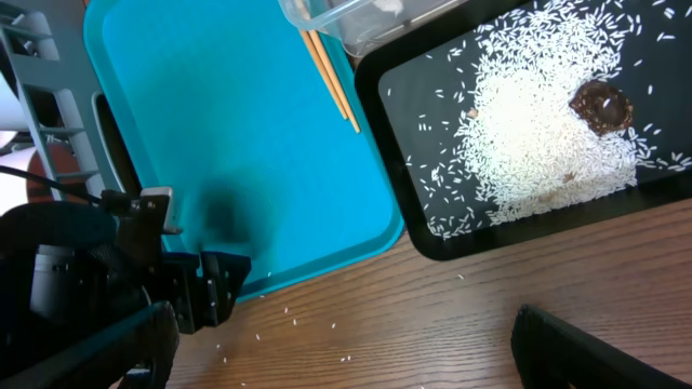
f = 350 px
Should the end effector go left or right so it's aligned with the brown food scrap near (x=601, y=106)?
right
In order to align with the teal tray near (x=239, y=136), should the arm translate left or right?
left
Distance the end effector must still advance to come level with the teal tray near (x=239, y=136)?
31.2 centimeters
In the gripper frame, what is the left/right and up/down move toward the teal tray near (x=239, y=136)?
left by 11.8 centimeters / down by 3.5 centimeters
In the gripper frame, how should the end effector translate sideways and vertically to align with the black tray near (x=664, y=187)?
right by 23.7 centimeters / down by 3.2 centimeters
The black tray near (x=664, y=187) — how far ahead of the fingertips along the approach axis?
16.5 centimeters
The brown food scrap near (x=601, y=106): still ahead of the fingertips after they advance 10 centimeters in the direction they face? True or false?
true
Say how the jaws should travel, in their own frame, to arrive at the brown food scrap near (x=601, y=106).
right by 18.9 centimeters / up by 2.3 centimeters / forward by 18.9 centimeters
